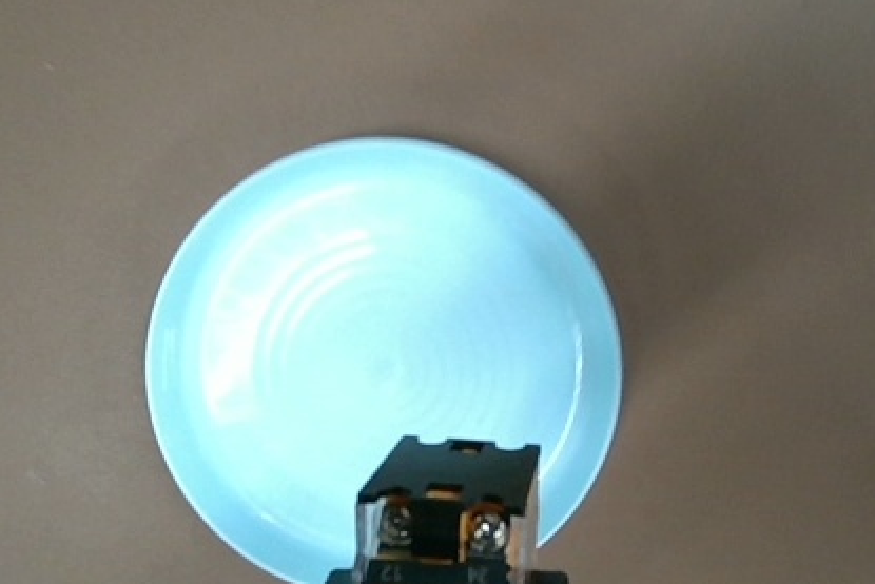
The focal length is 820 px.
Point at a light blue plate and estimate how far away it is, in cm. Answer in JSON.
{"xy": [378, 292], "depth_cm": 32.8}
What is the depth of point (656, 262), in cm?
33.8
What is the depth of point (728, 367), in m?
0.347
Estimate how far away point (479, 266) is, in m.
0.327
